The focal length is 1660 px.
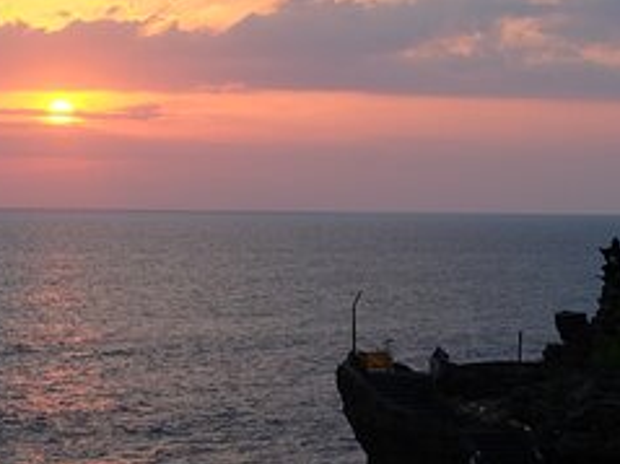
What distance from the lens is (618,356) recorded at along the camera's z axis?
44861 millimetres

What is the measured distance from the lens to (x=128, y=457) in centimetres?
7954

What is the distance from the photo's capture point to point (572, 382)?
45814 mm

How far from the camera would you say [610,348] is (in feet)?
151

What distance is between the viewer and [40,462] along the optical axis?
256 feet
